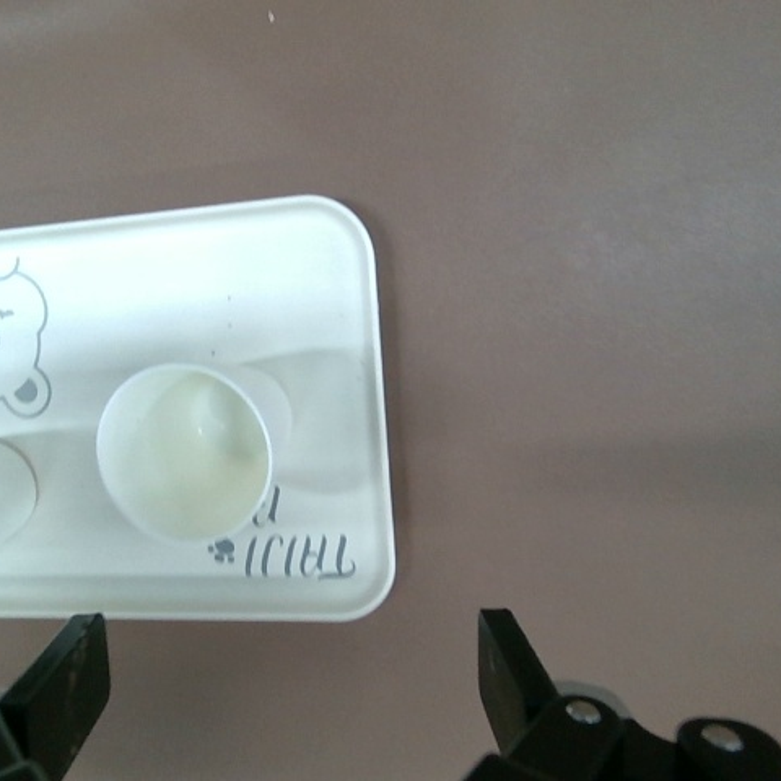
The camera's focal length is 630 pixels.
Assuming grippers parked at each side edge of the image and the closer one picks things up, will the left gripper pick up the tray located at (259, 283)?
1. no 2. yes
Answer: 2.
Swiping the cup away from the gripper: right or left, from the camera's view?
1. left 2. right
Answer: 1.
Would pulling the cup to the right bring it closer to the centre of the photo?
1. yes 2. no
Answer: 1.
